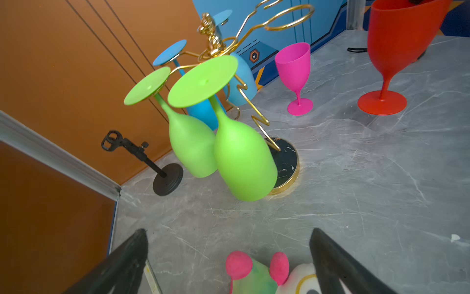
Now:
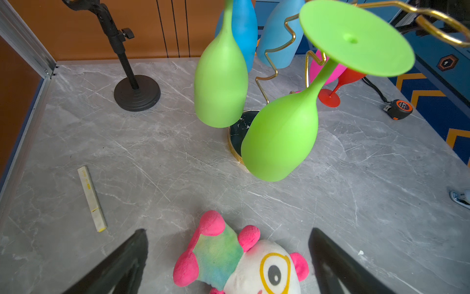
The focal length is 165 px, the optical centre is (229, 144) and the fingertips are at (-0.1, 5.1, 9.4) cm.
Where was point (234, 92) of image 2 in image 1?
[200, 144]
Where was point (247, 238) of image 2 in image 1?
[275, 267]
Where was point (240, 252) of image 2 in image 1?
[274, 287]
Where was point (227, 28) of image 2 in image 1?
[169, 112]
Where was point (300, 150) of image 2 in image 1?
[250, 161]
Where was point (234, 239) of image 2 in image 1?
[265, 274]
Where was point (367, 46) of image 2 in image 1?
[214, 77]
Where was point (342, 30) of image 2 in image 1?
[198, 82]
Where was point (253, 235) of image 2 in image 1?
[279, 262]
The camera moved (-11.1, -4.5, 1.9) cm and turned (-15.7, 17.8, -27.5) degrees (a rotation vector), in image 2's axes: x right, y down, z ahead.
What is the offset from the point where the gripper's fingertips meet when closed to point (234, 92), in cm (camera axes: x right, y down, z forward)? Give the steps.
Match in image 1: (200, 144)
Lens distortion: small
Corrected for the turn = (200, 144) rotated by (15.7, -17.8, 27.5) degrees = (157, 67)
Shift in x = 157 - 234 = -77 px
Pixels from centre = 157 - 229 = -72 px
Depth = (focal length × move right - pixels from centre × move ahead) / shift = (165 × (-11.1) - (-72) × 1.9) / (-77) = (-1831.5 - (-136.8)) / (-77) = -1694.7 / (-77) = 22.0 cm
Right of the camera ≈ 0.7 cm
Down from the camera ≈ -6.4 cm
Offset = (right, down, depth) - fingertips = (0.7, -6.4, 22.0) - (-0.1, 5.1, 9.4) = (0.8, -11.5, 12.6) cm
Between the fingers? no
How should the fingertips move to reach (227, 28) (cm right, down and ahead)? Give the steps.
Match in image 1: (169, 112)
Lens distortion: small
Corrected for the turn = (169, 112) rotated by (15.7, -17.8, 27.5) degrees = (133, 3)
Shift in x = 133 - 227 = -94 px
Pixels from centre = 133 - 229 = -96 px
Depth = (focal length × move right - pixels from centre × move ahead) / shift = (165 × (-11.1) - (-96) × 1.9) / (-94) = (-1831.5 - (-182.4)) / (-94) = -1649.1 / (-94) = 17.5 cm
Right of the camera ≈ -0.2 cm
Down from the camera ≈ -11.4 cm
Offset = (right, down, depth) - fingertips = (-0.2, -11.4, 17.5) - (-0.1, 5.1, 9.4) = (-0.1, -16.5, 8.1) cm
Between the fingers? no
